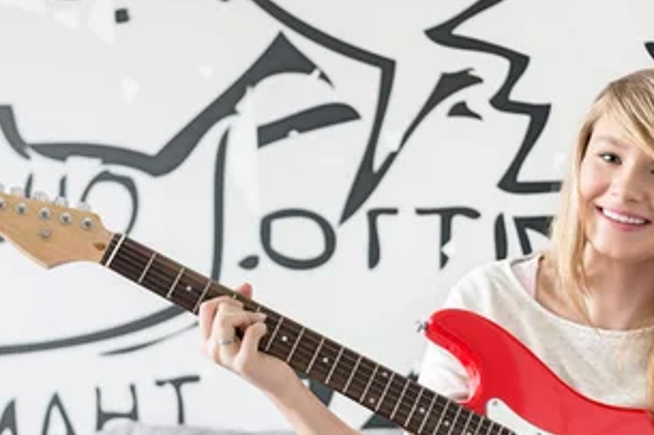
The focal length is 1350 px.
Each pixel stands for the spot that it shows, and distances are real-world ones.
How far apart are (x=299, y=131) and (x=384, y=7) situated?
0.86ft

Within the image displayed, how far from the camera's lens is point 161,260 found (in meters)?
1.48

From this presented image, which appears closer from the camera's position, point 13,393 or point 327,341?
point 327,341

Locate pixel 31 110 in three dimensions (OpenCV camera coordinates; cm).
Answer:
(-54, -20, 248)

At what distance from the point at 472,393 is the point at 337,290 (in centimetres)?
85

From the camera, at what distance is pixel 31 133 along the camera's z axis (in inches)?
97.3

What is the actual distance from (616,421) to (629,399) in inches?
2.9

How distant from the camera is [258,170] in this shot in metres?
2.39

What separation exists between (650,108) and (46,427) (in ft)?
4.29

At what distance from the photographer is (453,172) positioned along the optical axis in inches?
91.7

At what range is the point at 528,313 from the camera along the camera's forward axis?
1660 millimetres

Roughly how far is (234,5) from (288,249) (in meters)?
0.45

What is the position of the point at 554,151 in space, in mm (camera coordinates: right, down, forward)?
(384, -112, 2299)

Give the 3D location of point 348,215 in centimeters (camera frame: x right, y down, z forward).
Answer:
(4, 0, 235)

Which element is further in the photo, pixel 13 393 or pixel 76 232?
pixel 13 393

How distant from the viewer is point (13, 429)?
7.98 ft

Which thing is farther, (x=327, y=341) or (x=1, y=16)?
(x=1, y=16)

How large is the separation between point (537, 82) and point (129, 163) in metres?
0.73

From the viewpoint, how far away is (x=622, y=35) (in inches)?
90.3

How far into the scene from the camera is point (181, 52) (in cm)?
244

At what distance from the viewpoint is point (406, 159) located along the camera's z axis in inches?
92.3
